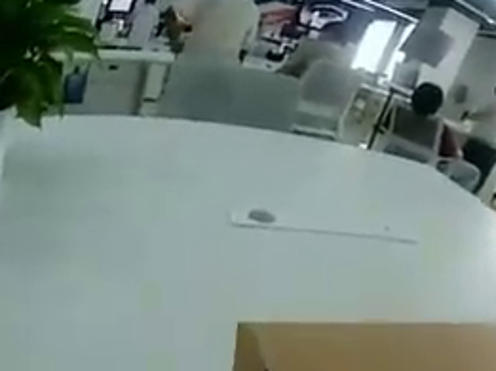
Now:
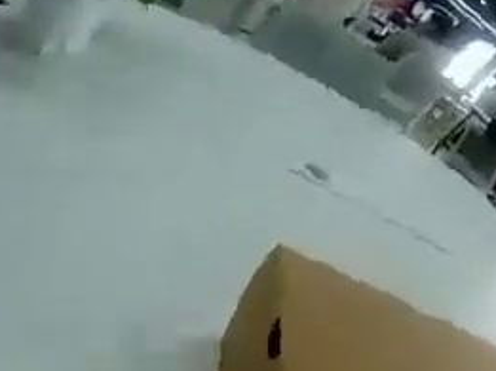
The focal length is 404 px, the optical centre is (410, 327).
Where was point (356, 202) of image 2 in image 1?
[309, 230]
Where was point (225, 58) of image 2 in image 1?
[135, 141]
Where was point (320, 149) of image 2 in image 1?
[257, 191]
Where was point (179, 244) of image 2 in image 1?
[155, 348]
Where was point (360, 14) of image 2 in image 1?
[251, 41]
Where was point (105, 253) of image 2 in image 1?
out of view
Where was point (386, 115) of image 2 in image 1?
[311, 127]
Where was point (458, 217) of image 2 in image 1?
[415, 201]
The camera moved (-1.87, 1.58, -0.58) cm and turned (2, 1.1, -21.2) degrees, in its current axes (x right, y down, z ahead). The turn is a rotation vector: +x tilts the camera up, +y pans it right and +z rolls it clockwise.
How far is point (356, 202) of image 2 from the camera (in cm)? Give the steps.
Same point in image 1: (309, 230)
Lens distortion: too large to triangulate
Estimated depth ≈ 54.5 cm
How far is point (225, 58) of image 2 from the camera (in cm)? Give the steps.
Same point in image 1: (135, 141)
Lens distortion: too large to triangulate
Estimated depth ≈ 59.8 cm
